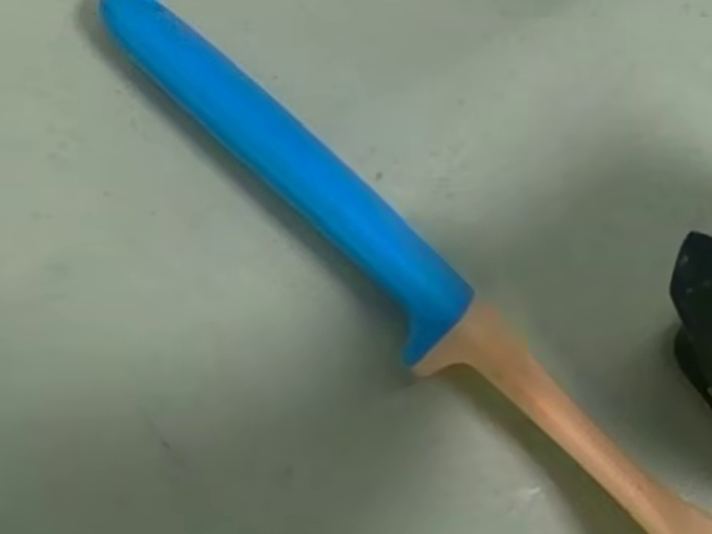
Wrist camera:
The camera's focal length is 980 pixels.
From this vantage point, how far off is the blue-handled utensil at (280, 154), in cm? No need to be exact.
roughly 15 cm
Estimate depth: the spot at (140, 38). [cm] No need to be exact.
roughly 15 cm
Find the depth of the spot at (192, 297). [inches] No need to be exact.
roughly 6 in
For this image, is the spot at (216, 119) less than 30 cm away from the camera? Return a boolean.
true
